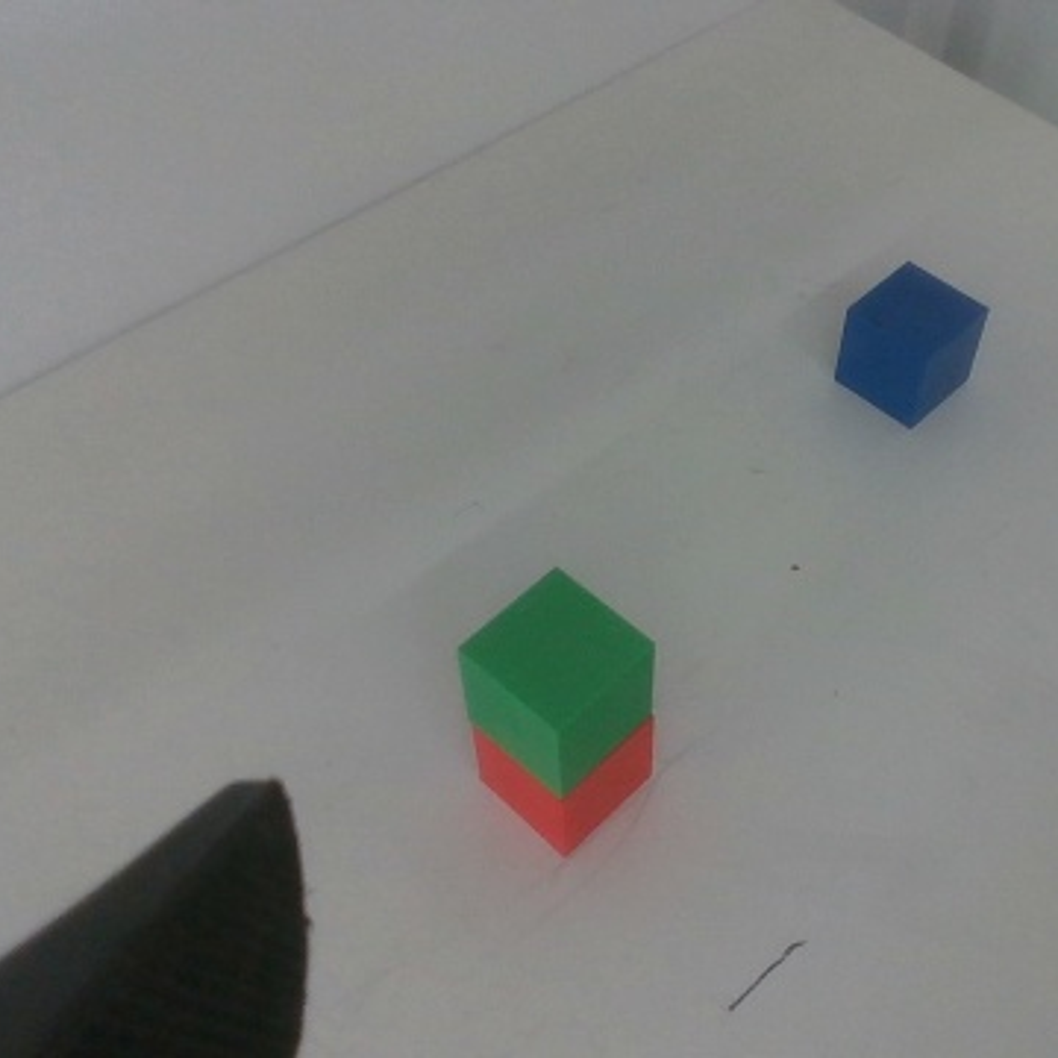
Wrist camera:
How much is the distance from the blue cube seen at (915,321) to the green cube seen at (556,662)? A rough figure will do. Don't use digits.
twenty-nine centimetres
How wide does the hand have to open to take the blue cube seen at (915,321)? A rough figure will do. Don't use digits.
seven centimetres
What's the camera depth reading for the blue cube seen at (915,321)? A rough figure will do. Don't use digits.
sixty-five centimetres
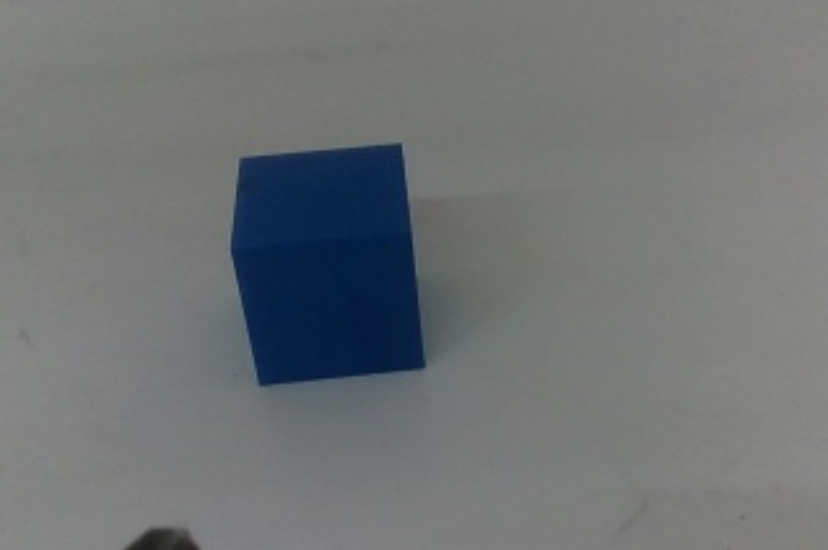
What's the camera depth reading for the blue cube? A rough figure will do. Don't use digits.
thirty-three centimetres
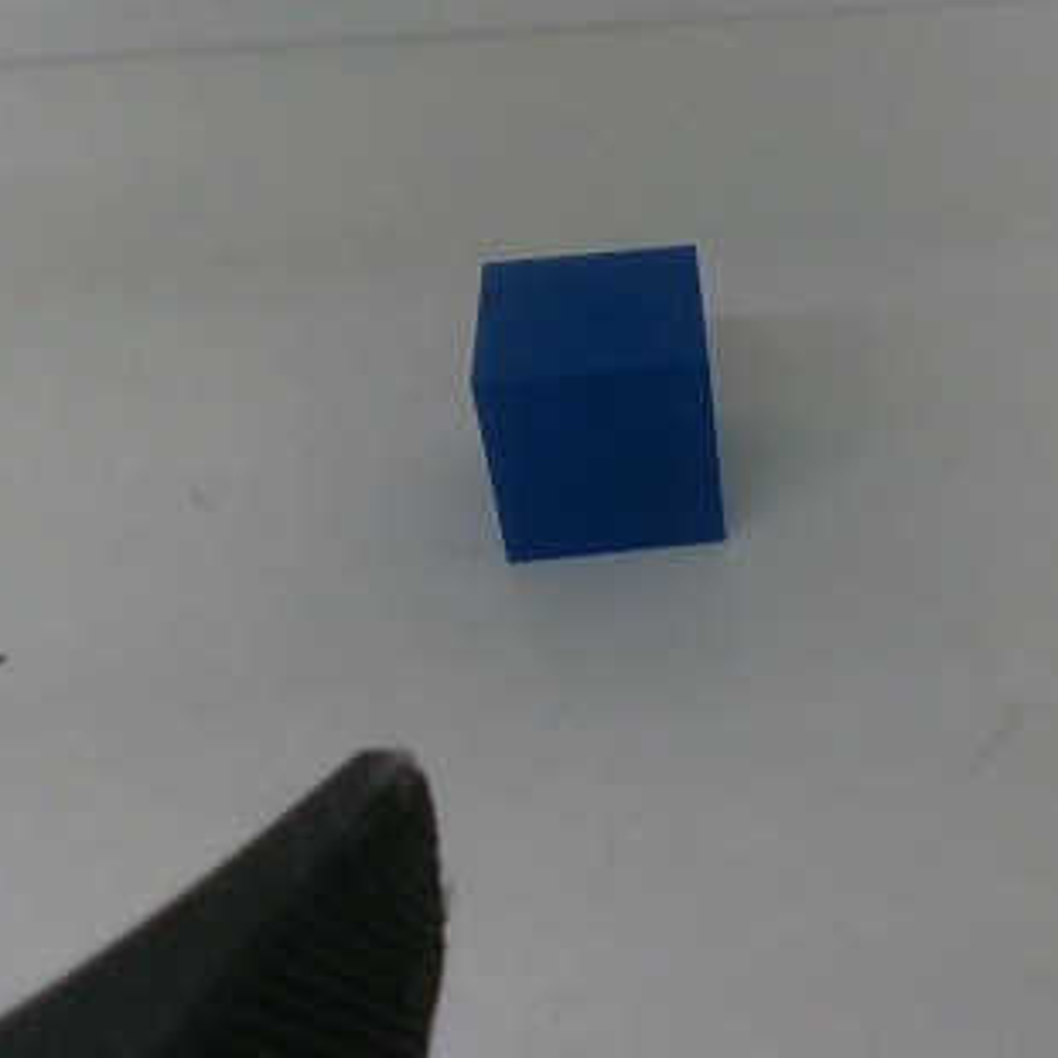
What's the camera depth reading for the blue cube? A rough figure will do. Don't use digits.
thirty-three centimetres
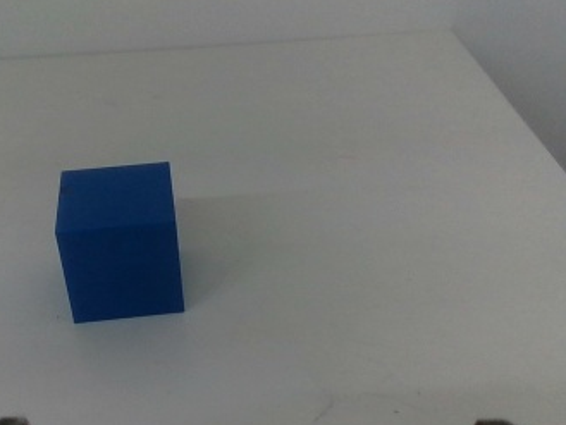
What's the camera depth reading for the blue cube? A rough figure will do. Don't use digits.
thirty-three centimetres
